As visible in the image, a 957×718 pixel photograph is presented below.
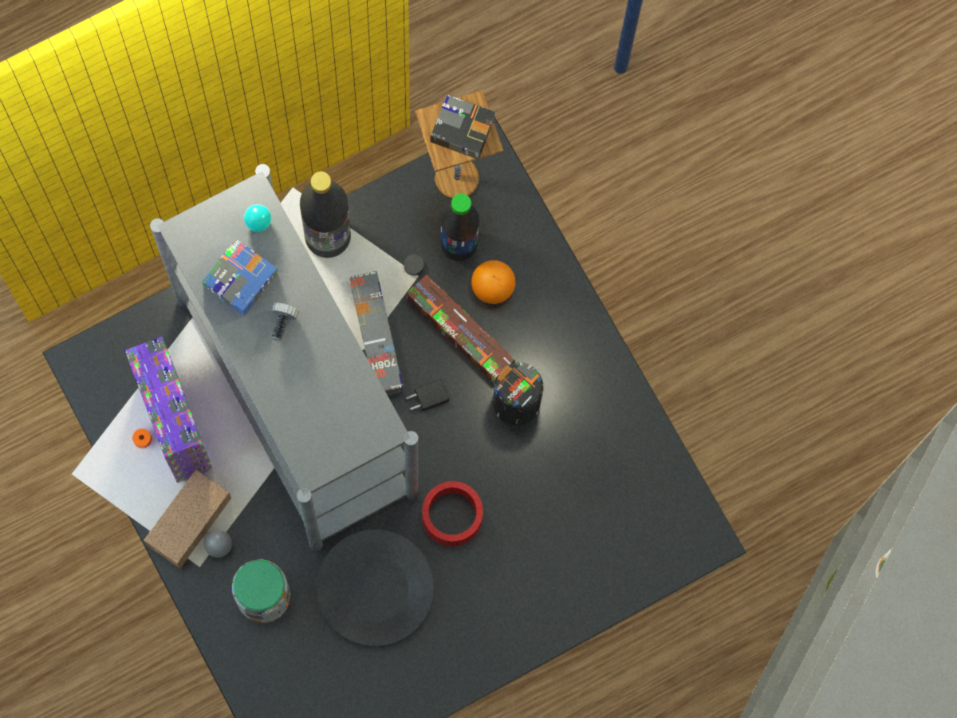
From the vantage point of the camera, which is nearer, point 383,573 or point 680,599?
point 383,573

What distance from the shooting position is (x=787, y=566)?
16.753ft

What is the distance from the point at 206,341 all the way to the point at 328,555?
40.1 centimetres

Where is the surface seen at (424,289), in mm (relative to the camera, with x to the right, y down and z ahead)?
(-87, -112, 4239)

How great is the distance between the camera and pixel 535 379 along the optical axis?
4107 millimetres

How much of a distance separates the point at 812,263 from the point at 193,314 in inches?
59.82

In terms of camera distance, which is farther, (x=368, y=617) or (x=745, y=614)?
(x=745, y=614)

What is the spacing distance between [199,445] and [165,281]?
4.136 feet

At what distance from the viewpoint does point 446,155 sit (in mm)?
4066

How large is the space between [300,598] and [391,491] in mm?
223

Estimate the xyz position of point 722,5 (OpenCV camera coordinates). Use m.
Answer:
(0.501, -0.723, 5.372)

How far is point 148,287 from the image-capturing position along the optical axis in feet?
17.089

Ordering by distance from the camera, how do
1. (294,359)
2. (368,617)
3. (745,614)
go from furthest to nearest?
(745,614)
(368,617)
(294,359)

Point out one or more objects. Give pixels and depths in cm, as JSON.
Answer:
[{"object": "plate", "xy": [375, 587], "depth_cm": 415.8}, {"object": "bottle", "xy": [325, 216], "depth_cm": 408.4}]

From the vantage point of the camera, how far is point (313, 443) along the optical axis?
3765mm

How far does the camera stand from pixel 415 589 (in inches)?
163.52

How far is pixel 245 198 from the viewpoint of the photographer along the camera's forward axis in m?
3.848

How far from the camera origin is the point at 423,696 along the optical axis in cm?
412.4
